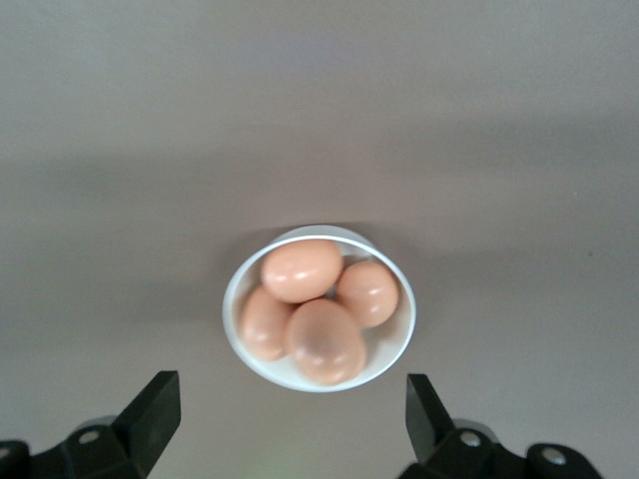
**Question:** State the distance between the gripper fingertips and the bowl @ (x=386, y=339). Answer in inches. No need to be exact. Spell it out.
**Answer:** four inches

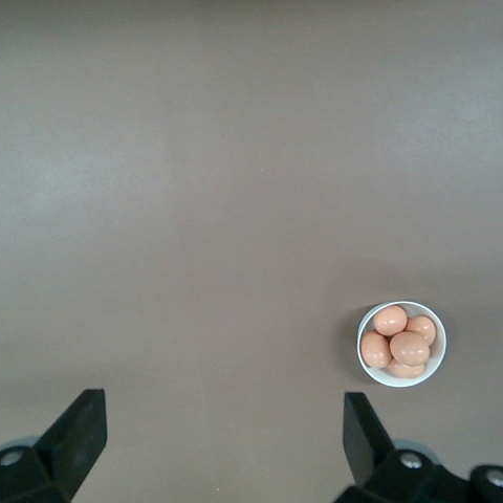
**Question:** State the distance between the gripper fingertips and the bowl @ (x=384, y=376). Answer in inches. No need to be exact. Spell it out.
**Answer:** seventeen inches

